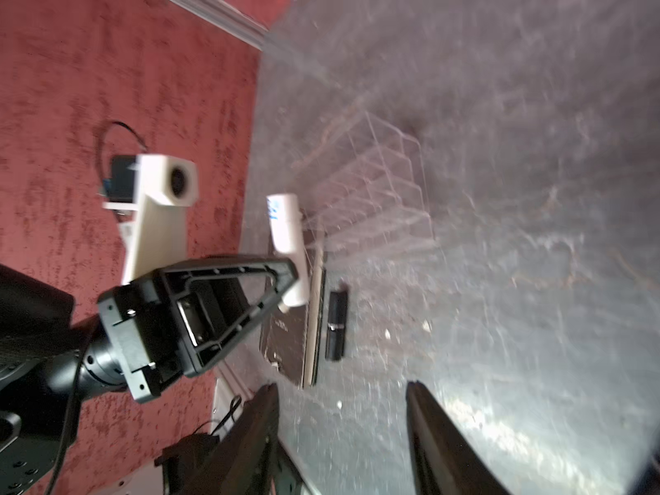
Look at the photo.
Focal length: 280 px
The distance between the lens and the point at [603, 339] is 6.1 inches.
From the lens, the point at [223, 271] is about 6.9 inches away.
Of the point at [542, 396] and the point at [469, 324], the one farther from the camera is the point at [469, 324].
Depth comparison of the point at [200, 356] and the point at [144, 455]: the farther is the point at [144, 455].
